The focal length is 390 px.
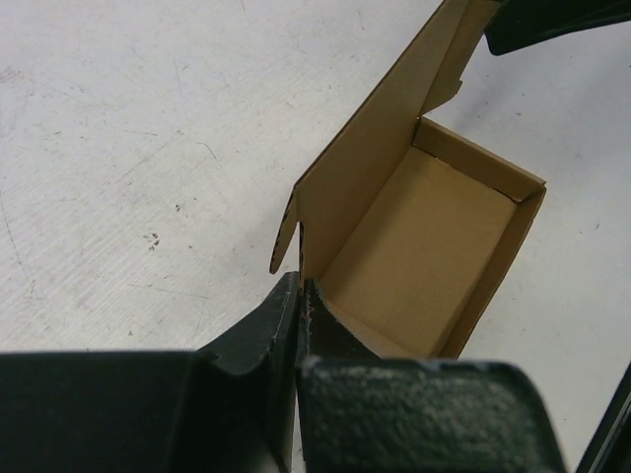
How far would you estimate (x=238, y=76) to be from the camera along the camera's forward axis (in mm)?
288

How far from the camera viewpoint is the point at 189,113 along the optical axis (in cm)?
27.2

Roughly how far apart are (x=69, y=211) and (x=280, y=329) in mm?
210

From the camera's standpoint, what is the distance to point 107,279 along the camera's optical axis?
8.86 inches

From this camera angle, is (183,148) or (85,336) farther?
(183,148)

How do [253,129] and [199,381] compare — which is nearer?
[199,381]

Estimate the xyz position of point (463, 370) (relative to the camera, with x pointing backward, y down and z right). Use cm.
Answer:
(-3.3, 1.1, 1.3)

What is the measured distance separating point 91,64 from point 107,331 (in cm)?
19.8

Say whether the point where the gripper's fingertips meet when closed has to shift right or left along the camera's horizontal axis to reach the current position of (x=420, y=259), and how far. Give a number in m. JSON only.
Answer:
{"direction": "right", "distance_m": 0.068}

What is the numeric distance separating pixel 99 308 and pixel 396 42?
292mm

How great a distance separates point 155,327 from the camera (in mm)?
217

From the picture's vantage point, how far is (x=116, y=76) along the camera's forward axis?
0.280m

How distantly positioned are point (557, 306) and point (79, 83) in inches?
14.08

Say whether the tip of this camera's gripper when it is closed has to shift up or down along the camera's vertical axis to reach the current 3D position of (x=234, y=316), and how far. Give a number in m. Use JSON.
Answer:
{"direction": "down", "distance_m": 0.027}

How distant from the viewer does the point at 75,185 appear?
0.245 meters

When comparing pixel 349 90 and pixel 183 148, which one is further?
pixel 349 90

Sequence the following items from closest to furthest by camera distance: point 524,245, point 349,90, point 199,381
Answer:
point 199,381 → point 524,245 → point 349,90

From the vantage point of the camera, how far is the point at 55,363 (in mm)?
34

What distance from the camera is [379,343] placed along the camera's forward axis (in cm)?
20.6

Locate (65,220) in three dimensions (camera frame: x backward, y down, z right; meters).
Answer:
(-0.236, -0.013, -0.153)

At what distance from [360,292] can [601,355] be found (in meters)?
0.154

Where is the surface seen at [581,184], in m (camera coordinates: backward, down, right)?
(-0.277, -0.041, 0.193)

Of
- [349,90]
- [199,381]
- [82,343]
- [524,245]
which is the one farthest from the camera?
[349,90]

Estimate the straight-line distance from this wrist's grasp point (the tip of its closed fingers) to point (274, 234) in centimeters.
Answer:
9.9

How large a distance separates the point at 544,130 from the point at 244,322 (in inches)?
11.61

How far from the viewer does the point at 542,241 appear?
257 mm

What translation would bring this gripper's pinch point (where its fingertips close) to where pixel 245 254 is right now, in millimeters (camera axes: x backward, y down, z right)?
(-88, -9, -37)
